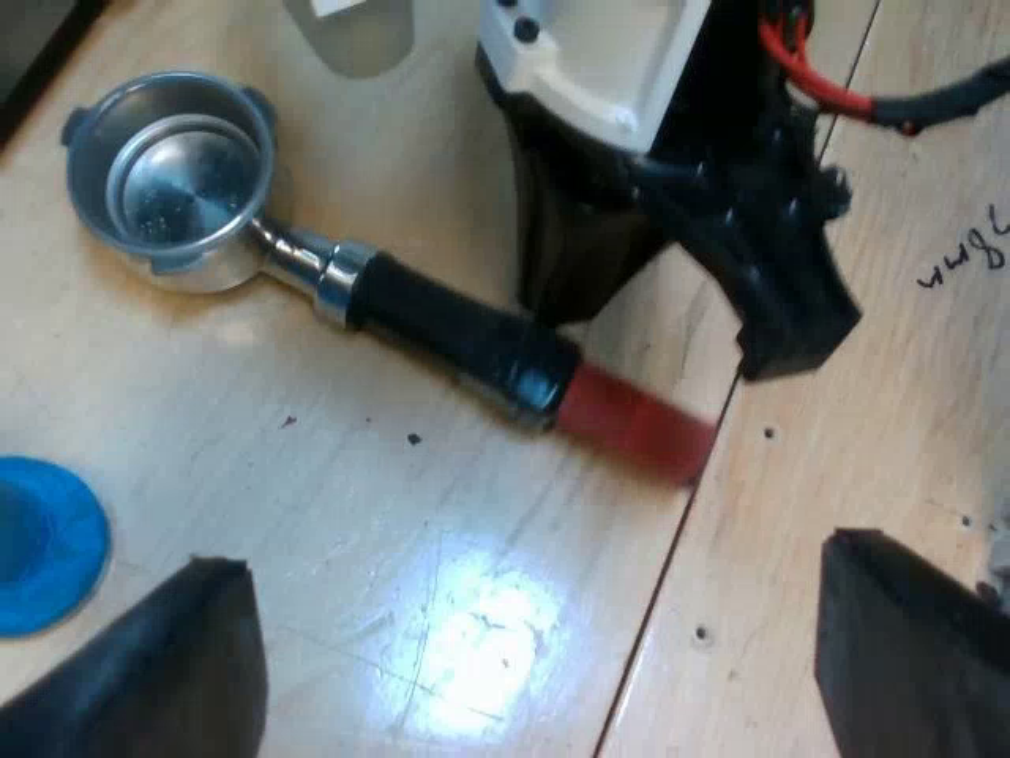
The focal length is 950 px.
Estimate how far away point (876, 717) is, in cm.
10.4
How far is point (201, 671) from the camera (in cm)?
10.0
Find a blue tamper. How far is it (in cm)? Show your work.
Position in the image: (40, 545)
Endpoints: (55, 465), (55, 624)
Apparent span = 624 - 465 = 159 px
Real span ≈ 4.4 cm
Distance = focal length × real span / apparent span = 950 × 4.4 / 159 = 26.3 cm
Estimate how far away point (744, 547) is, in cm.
30.1
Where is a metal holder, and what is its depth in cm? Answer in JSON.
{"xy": [171, 177], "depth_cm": 29.8}
